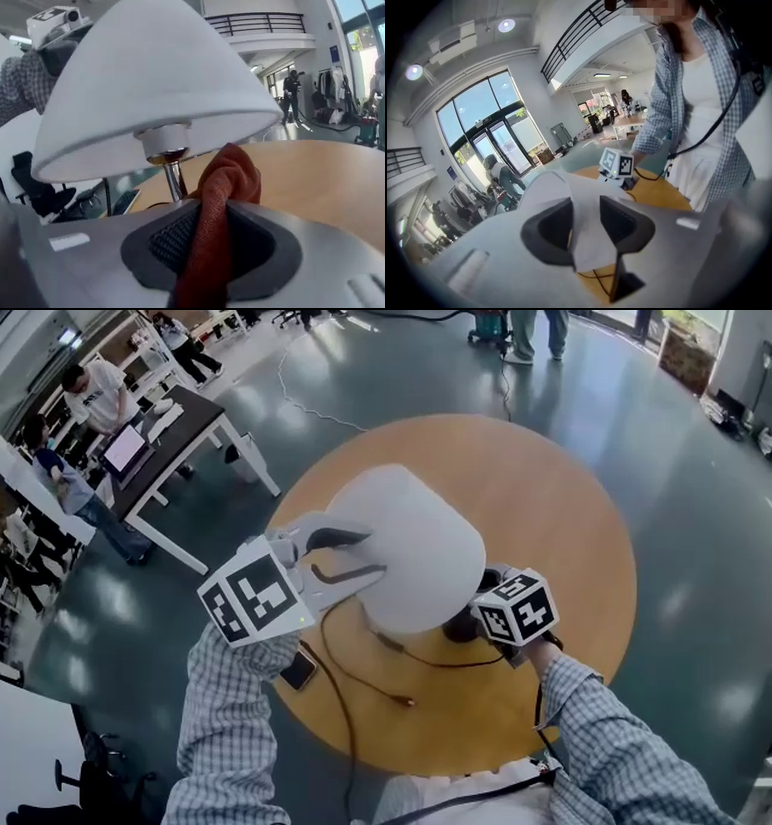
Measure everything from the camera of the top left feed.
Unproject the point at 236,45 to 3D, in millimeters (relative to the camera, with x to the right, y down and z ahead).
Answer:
(1013, -2755, 2551)

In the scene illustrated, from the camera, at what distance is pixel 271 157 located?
452 millimetres

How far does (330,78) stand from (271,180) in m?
3.704

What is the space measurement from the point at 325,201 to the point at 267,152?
0.331 meters

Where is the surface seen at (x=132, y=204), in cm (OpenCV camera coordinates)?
(-19.2, 16.1, 40.9)

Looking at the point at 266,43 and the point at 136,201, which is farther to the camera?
the point at 266,43

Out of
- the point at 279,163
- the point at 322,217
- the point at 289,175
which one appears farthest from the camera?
the point at 279,163

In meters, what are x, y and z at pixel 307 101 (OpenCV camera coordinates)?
(3.481, -1.556, 2.888)

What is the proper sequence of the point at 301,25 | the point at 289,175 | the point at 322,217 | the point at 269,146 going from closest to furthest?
1. the point at 322,217
2. the point at 289,175
3. the point at 269,146
4. the point at 301,25

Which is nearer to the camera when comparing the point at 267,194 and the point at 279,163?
the point at 267,194

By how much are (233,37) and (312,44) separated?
2401 millimetres

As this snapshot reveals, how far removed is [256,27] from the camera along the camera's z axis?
2421 mm

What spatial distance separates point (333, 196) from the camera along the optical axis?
0.613 ft

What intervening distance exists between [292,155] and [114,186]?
9.063 feet

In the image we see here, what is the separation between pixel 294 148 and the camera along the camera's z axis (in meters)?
0.452

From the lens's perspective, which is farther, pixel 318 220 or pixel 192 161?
pixel 192 161

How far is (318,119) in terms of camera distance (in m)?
2.563

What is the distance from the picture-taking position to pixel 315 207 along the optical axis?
0.629ft

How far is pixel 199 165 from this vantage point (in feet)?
1.916

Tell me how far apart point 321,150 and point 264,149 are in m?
0.240

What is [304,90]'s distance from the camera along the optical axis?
2.843m

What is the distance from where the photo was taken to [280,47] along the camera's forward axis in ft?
7.610

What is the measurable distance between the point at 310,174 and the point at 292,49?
4296 mm
